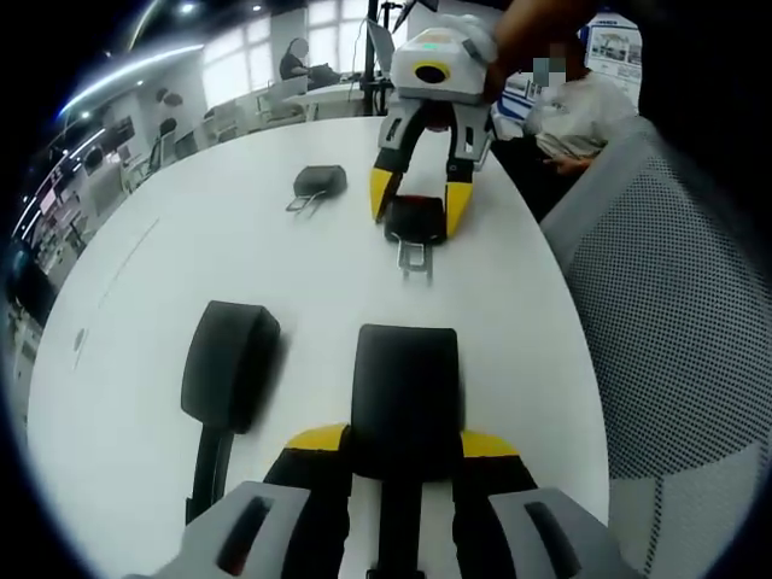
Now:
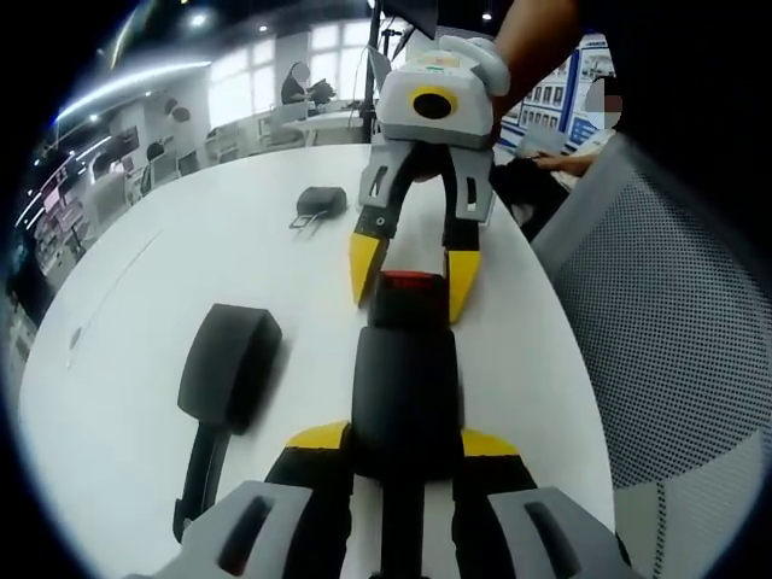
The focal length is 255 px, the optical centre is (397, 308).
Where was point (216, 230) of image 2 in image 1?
[213, 216]
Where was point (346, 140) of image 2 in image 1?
[347, 113]
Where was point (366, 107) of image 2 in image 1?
[367, 80]
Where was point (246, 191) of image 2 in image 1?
[243, 172]
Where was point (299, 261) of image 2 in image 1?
[297, 246]
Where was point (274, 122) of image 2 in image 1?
[273, 98]
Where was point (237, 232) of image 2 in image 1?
[233, 217]
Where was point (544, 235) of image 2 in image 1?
[552, 219]
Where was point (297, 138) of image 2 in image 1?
[297, 112]
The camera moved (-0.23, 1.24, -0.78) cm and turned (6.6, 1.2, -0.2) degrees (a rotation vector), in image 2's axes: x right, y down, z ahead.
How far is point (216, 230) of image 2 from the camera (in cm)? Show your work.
Match in image 1: (213, 216)
Lens distortion: too large to triangulate
Depth: about 25.8 cm
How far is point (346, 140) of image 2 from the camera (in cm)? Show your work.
Match in image 1: (347, 113)
Lens distortion: too large to triangulate
Depth: about 224.0 cm
